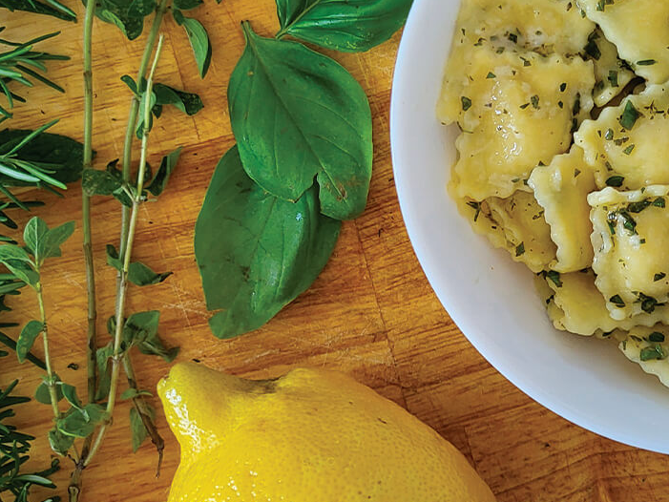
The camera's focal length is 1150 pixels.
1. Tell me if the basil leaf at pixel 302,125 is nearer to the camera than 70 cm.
Yep.
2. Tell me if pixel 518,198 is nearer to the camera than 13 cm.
Nope.
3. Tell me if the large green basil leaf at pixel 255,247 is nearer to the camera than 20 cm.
Nope.
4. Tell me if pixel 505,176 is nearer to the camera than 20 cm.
Nope.
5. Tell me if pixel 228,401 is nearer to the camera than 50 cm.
Yep.
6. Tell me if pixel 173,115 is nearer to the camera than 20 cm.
Nope.
